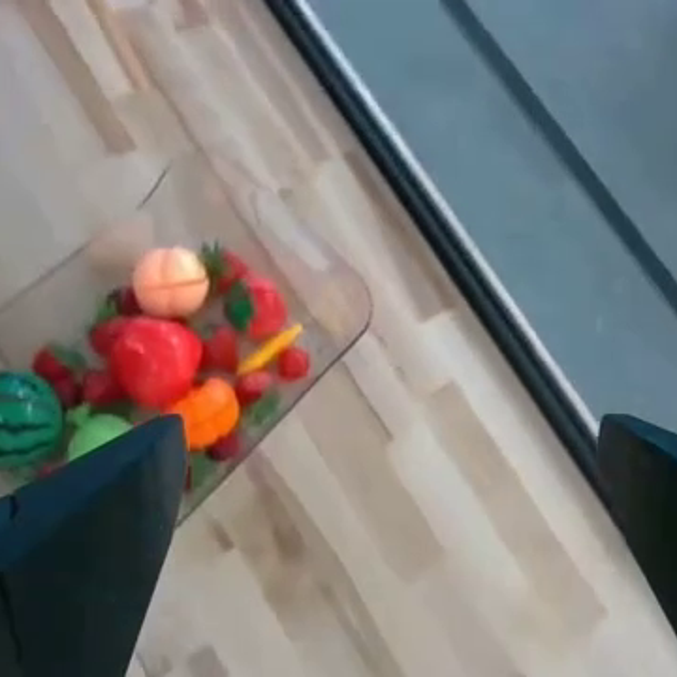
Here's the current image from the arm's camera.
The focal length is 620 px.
Imagine showing someone this image flipped left-to-right; which object would they see farther left, the toy watermelon at [6, 416] or the red toy fruit at [157, 346]?
the red toy fruit

If the red toy fruit at [157, 346] slides left in the image, does the sideways gap between it and the toy watermelon at [6, 416] get smaller?
yes

